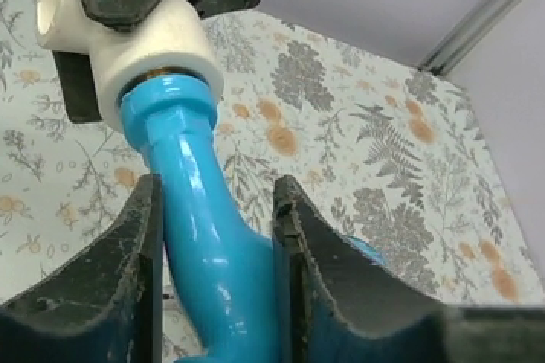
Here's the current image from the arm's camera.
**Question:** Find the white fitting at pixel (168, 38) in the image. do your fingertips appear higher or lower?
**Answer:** lower

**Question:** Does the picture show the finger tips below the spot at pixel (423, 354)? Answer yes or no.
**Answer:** no

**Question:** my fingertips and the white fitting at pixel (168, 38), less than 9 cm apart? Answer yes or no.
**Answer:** yes

